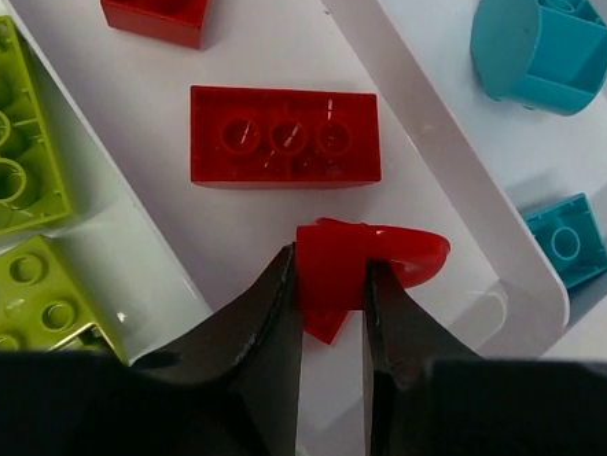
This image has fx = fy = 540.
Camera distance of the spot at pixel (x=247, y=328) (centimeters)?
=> 9.0 centimeters
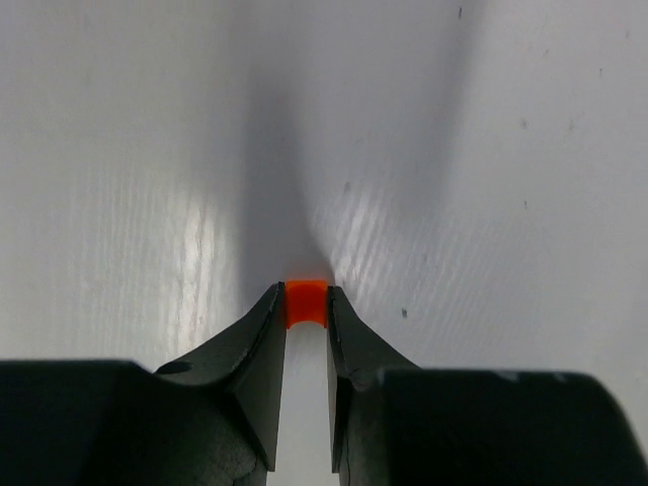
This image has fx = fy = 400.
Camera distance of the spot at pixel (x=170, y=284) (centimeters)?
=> 14.6 centimeters
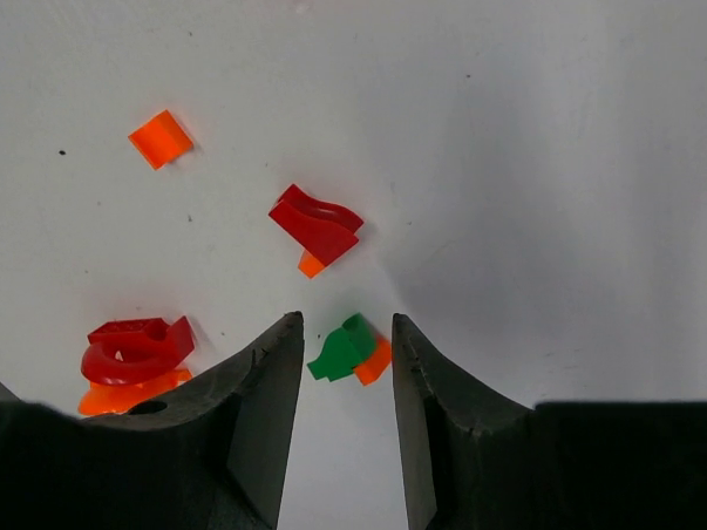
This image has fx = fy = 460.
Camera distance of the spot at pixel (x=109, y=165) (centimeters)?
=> 19.3 centimeters
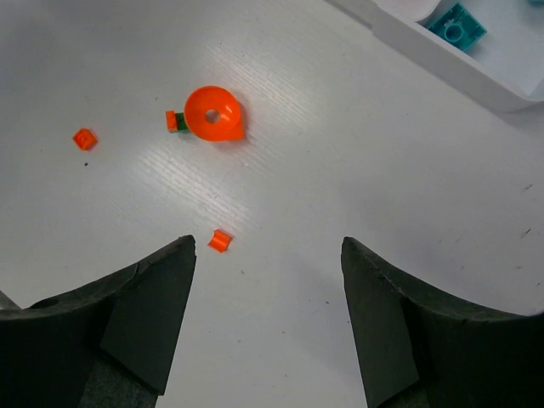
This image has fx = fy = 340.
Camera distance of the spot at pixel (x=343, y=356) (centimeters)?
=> 30.3 centimeters
